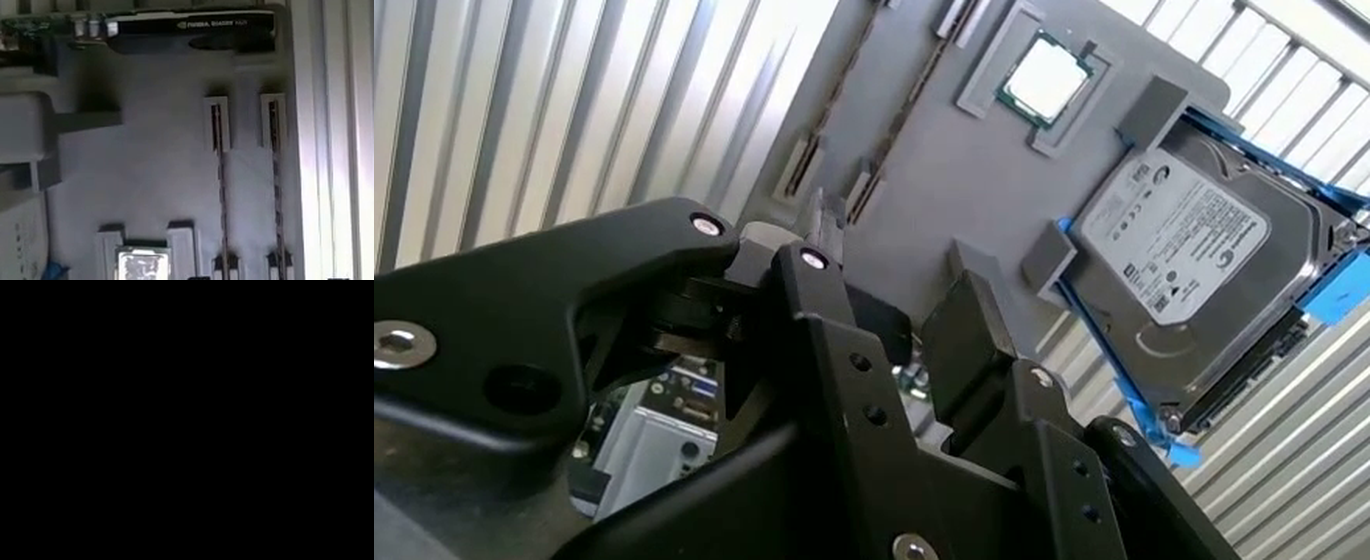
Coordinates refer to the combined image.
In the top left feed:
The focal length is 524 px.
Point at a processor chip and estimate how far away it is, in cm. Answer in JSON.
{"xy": [142, 275], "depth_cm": 34.3}
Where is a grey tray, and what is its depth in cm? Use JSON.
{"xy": [168, 153], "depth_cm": 34.8}
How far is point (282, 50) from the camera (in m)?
0.345
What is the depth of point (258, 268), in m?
0.354
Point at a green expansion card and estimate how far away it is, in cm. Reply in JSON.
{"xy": [142, 28], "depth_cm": 27.0}
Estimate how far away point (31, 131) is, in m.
0.211
